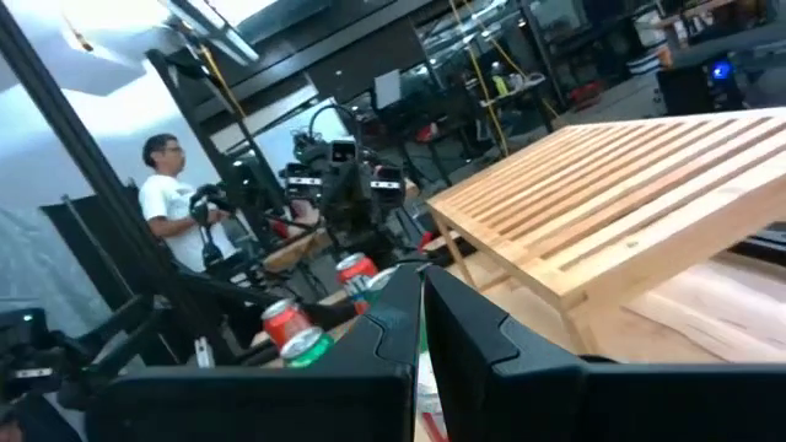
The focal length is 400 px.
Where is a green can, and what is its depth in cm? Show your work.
Position in the image: (310, 344)
Endpoints: (284, 362), (326, 334)
Span in pixels = sqrt((326 - 284)**2 + (362 - 334)**2) = 50 px
Real span ~ 5.9 cm
Distance = focal length * real span / span in pixels = 400 * 5.9 / 50 = 47.2 cm
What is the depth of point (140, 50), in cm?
321.2
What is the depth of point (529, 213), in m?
0.409
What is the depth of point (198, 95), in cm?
336.6
